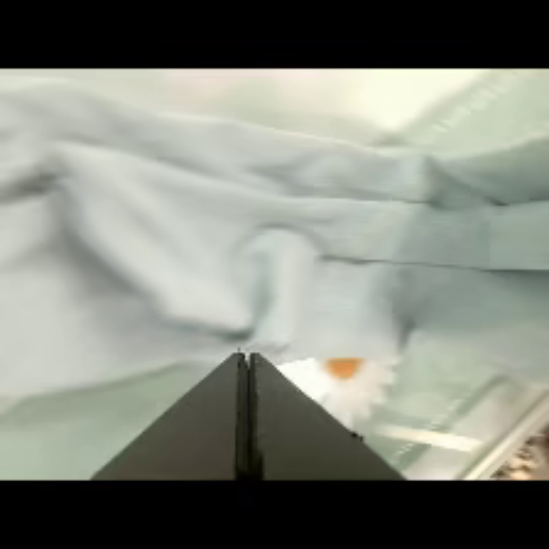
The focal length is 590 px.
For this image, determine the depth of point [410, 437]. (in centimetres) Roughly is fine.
52 cm
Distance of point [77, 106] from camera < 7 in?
Nope
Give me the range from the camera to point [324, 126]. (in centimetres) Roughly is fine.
42 cm
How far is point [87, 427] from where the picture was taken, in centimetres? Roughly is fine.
37 cm
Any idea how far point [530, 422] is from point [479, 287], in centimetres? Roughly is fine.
22 cm
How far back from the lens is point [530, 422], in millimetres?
610 mm
